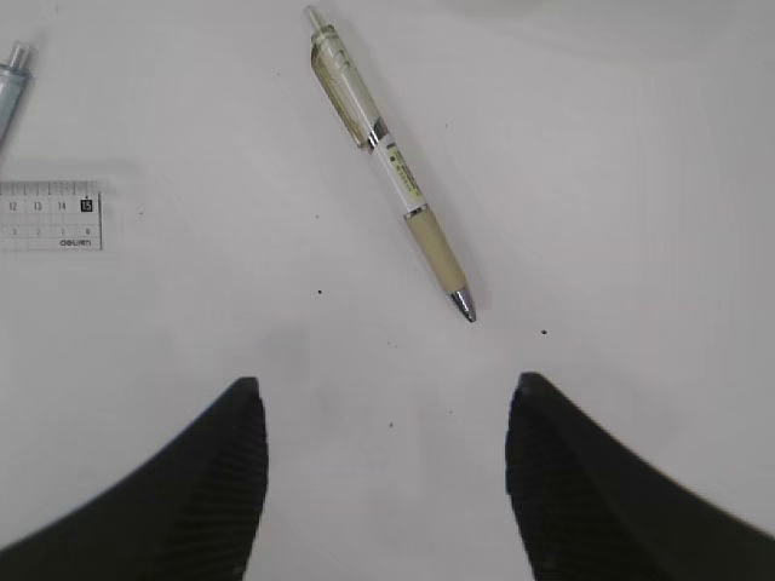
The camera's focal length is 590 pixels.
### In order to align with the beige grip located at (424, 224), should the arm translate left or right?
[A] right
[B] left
[A]

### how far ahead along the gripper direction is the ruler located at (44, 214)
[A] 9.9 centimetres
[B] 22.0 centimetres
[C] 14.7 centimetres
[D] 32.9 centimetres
[C]

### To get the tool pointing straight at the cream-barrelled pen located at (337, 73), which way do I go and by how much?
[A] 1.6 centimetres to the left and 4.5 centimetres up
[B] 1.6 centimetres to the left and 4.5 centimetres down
[A]

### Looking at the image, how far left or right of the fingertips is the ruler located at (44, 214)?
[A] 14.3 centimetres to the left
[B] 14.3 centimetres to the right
[A]

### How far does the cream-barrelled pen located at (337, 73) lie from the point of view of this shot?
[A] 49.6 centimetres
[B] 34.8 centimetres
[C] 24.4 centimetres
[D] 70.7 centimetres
[C]

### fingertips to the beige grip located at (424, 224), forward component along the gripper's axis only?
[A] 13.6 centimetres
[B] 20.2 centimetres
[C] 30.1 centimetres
[A]

